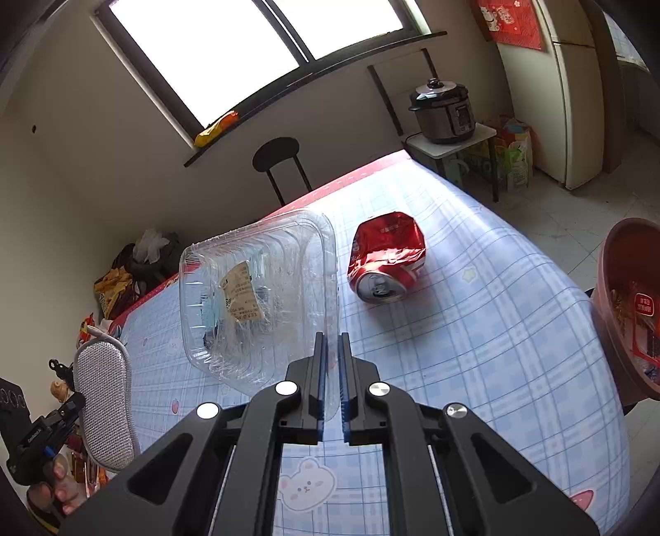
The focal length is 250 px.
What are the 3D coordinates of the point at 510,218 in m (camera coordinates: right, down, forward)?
(0.932, -0.285, 1.039)

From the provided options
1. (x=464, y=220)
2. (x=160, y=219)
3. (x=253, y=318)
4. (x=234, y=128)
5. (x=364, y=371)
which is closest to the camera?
(x=364, y=371)

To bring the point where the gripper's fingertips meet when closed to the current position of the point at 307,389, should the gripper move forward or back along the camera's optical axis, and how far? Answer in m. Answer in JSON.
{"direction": "back", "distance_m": 0.047}

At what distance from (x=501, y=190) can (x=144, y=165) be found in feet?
6.570

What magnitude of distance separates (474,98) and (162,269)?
6.935ft

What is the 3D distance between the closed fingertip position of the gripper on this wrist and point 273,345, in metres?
0.052

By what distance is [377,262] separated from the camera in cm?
24.2

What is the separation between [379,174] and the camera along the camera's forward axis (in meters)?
0.441

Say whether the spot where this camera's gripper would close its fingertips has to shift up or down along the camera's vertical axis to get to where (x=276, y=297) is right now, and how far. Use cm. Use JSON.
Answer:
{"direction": "up", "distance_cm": 2.1}

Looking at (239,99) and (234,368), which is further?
(239,99)

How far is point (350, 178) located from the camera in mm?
482

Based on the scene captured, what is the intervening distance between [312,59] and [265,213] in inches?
36.09

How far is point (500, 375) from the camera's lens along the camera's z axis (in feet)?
0.518

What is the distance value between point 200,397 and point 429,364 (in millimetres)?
322

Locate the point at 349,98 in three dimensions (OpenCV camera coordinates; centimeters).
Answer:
(10.5, -87.1, 103.7)

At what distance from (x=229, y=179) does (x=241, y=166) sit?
0.097m

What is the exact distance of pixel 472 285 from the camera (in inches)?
8.63

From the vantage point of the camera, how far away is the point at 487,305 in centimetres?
19.6

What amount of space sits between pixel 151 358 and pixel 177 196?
1039mm

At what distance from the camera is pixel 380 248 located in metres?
0.286

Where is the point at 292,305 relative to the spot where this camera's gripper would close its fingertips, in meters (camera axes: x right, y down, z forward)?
(-0.023, -0.017, 0.027)

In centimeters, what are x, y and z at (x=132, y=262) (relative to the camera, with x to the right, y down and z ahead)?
(-107.1, -6.4, 108.7)

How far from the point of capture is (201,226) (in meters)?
1.339

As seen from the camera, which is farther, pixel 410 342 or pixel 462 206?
pixel 462 206

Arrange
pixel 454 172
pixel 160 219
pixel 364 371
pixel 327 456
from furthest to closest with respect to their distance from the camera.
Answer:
pixel 160 219, pixel 454 172, pixel 327 456, pixel 364 371

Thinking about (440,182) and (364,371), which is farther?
(440,182)

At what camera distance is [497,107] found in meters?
1.071
